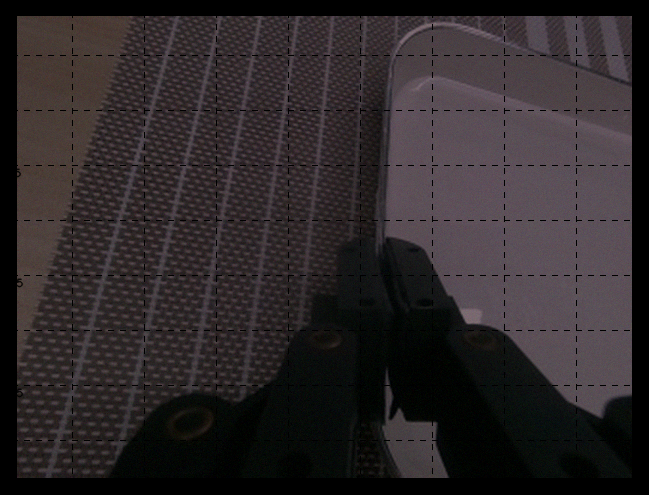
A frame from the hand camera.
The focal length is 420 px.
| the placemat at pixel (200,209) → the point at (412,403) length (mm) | 76 |
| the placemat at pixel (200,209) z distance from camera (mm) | 118 |
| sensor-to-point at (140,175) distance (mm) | 117 |
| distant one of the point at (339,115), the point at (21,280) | point at (339,115) |
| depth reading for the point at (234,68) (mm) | 136 |
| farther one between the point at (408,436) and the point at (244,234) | point at (244,234) |
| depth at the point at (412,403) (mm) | 81 |
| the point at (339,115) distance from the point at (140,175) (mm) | 65 |
